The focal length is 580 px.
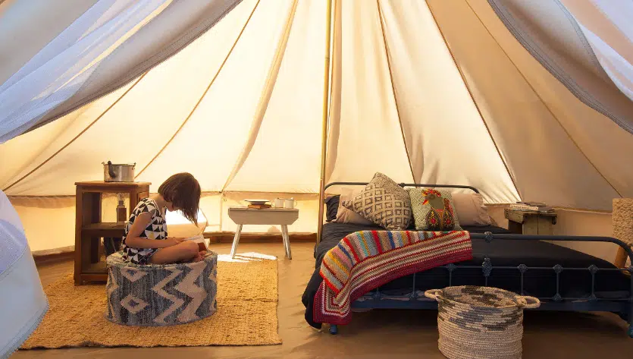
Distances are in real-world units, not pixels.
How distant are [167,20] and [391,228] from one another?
2801 mm

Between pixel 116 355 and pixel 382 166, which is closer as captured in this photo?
pixel 116 355

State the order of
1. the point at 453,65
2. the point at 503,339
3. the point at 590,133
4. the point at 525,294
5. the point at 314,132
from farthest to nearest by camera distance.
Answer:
the point at 314,132 → the point at 453,65 → the point at 590,133 → the point at 525,294 → the point at 503,339

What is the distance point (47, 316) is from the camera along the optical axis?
11.0 feet

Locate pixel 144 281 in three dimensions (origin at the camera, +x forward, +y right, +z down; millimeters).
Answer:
(3156, -931, 549)

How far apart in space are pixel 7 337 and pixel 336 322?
1802 millimetres

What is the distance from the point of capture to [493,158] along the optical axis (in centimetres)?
532

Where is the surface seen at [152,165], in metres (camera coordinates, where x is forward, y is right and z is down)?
(5.71, -1.60, -0.13)

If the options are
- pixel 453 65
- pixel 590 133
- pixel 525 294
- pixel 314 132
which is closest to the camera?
pixel 525 294

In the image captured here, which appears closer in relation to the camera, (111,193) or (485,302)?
(485,302)

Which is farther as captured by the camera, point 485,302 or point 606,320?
point 606,320

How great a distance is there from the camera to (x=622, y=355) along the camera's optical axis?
2.93 m

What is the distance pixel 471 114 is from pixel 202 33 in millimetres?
3263

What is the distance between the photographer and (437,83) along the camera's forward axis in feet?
15.9

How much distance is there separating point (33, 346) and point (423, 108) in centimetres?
355

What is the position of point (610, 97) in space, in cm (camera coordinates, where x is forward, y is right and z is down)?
(210, 106, -29)

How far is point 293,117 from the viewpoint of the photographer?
5.67m

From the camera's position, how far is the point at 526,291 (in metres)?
3.28

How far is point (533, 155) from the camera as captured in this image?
4809mm

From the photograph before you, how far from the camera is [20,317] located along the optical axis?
5.54 feet

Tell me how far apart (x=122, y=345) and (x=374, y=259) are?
1.37 metres

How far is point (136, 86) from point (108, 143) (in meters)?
0.67

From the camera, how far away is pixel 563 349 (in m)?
3.01
